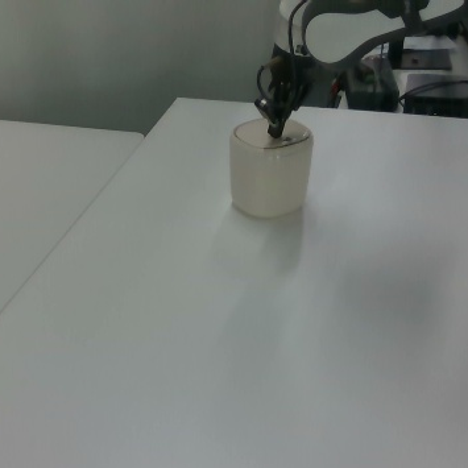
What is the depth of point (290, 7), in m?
1.17
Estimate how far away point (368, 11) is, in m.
1.02
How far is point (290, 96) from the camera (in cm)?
129.2
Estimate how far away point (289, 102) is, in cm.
130.6
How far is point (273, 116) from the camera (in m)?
1.31
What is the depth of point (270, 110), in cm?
129.0
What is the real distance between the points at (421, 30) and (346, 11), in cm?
9.8
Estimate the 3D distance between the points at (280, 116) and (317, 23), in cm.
28.0
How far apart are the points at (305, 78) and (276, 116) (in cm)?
8.6
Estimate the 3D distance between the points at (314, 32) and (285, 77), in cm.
18.7
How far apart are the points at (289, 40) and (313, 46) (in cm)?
13.0
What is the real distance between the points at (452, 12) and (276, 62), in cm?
32.8
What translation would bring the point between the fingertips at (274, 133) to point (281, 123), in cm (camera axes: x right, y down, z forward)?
0.5, -1.0, -3.4
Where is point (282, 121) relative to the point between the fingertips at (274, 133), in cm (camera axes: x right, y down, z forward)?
0.7, -1.2, -3.4
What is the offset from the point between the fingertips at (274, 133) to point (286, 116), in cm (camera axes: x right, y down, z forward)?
1.3, -2.0, -3.8
